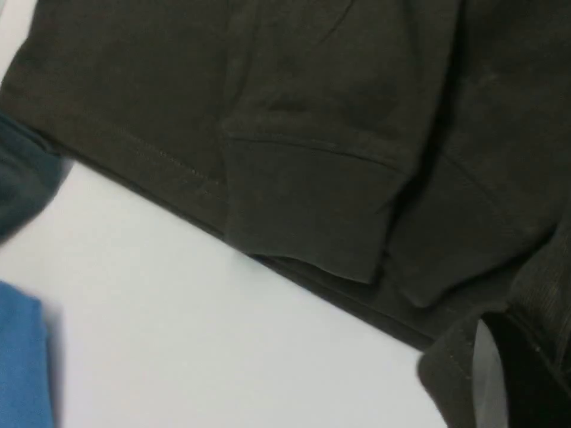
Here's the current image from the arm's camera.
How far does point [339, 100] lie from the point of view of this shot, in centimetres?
approximately 24.0 cm
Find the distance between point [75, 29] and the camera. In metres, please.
approximately 0.321 m
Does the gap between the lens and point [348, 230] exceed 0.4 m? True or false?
false
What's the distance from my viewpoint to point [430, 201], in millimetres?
approximately 237 mm
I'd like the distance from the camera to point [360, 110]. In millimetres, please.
approximately 238 mm
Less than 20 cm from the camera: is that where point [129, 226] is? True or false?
false
